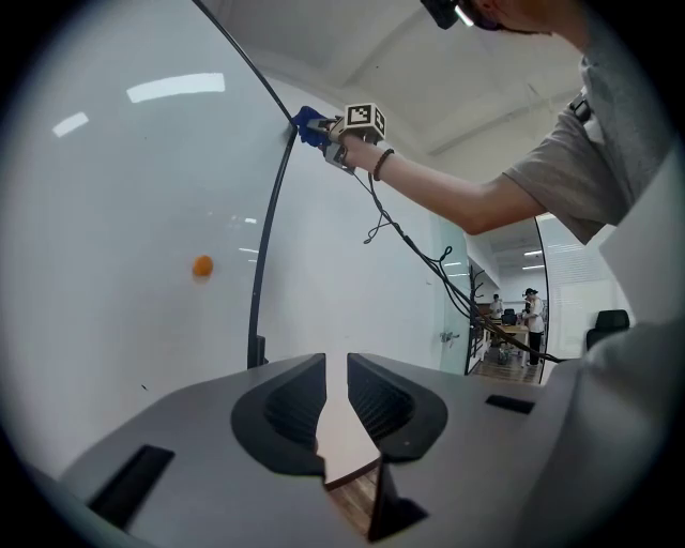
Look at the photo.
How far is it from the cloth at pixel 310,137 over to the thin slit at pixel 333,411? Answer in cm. 107 cm
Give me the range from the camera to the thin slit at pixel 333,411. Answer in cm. 63 cm
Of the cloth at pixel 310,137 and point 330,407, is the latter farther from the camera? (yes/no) yes
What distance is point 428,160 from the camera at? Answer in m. 1.86 m
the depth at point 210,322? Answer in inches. 8 in
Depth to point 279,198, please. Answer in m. 0.61 m
